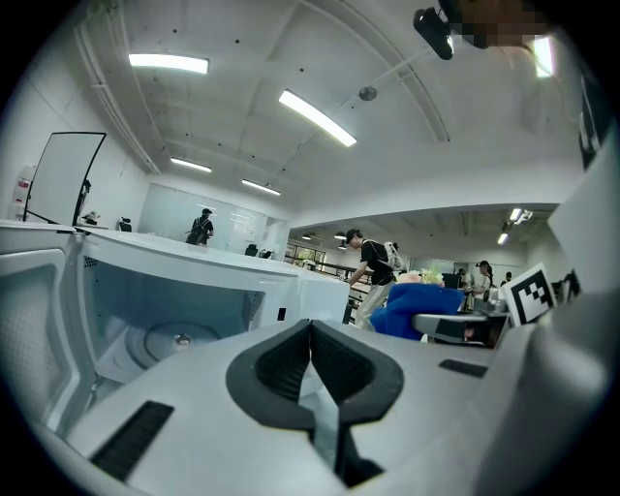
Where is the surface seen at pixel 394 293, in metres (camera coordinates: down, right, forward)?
(0.068, 0.128, 0.197)

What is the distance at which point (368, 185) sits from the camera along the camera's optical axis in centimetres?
323.5

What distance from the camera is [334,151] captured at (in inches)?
132.87

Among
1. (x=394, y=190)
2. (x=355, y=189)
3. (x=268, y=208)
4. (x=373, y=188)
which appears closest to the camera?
(x=394, y=190)

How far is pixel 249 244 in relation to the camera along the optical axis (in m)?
5.154

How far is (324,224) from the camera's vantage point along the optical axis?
4.531 metres

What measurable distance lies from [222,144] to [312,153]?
111.15 inches

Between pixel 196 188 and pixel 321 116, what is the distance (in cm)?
483.4

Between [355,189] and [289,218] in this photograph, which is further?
[289,218]

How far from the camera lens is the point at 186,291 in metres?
0.329

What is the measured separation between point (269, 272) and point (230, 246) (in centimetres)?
534.4

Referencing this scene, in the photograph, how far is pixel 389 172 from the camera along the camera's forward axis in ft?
9.142

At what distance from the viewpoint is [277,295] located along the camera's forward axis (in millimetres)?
223

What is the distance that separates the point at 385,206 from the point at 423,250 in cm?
385.3

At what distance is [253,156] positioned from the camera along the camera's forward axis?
162.51 inches

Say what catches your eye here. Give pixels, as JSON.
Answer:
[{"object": "turntable plate", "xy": [165, 341]}]

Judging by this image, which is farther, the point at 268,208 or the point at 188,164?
the point at 268,208

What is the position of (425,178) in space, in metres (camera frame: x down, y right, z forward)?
(-1.280, 2.136, 2.135)
